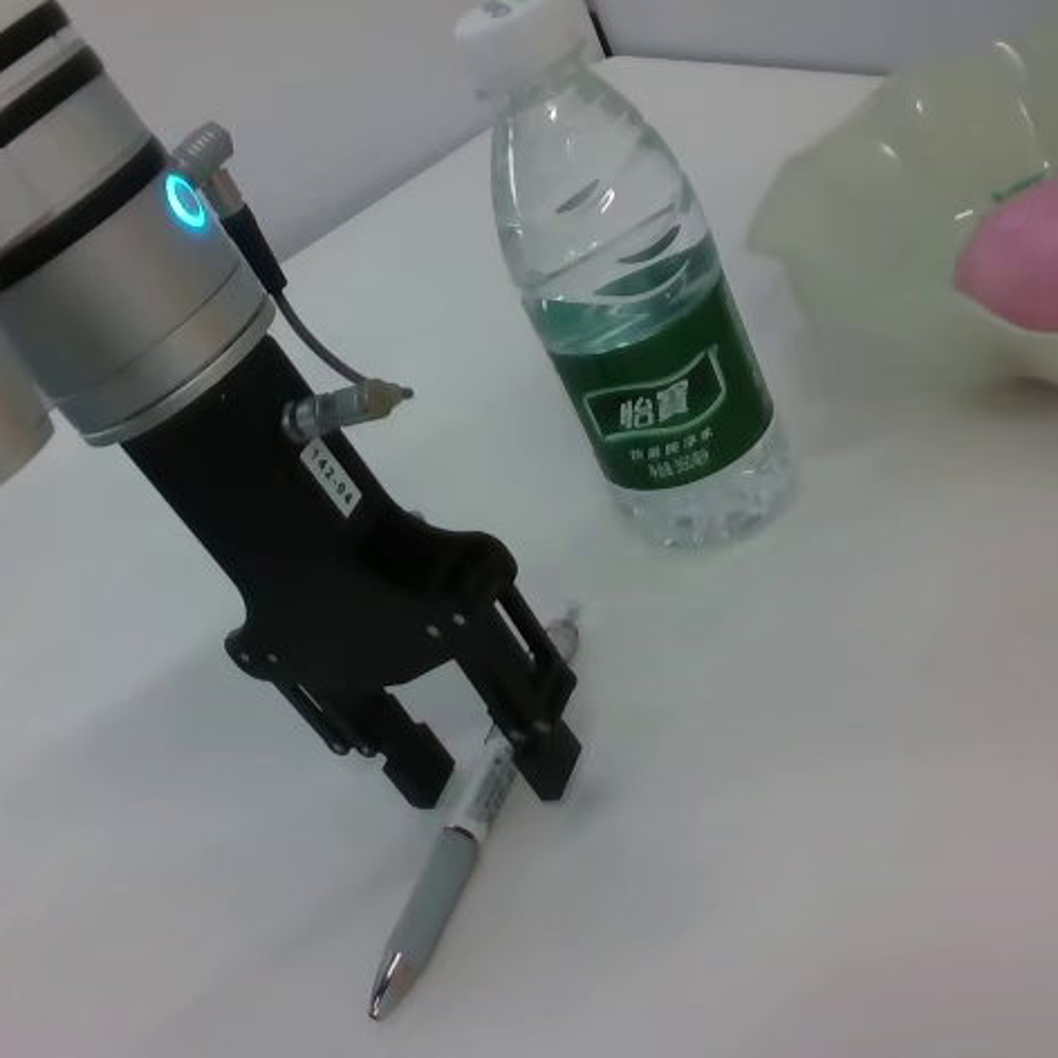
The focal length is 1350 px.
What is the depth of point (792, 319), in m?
0.532
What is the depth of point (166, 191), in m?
0.282
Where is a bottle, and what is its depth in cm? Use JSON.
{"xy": [642, 319], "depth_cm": 39.3}
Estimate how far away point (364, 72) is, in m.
0.855
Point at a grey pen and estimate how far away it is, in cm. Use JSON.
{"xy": [451, 882], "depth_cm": 36.7}
